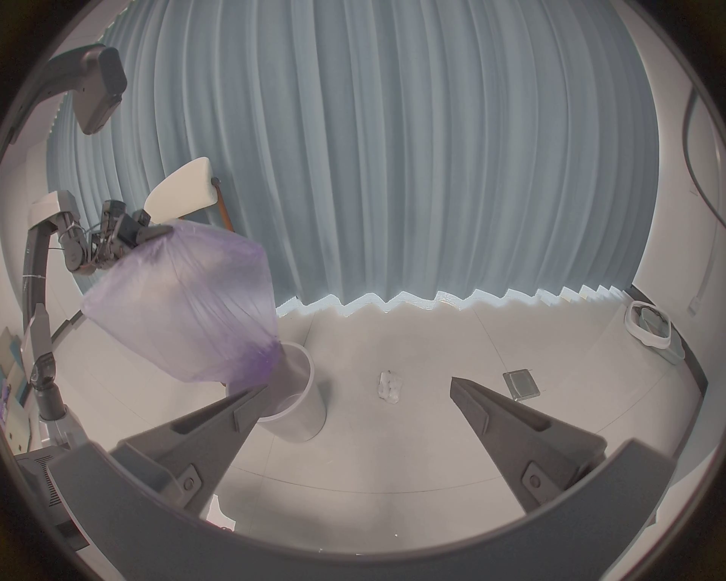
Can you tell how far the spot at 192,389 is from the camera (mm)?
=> 611 mm.
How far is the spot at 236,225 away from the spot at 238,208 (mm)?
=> 82 mm.
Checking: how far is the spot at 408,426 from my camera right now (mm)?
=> 496 mm.
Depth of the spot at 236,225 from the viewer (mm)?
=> 767 mm.
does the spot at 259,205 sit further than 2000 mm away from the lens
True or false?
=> False.
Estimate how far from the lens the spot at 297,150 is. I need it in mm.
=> 645 mm.
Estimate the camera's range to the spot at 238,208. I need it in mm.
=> 723 mm.
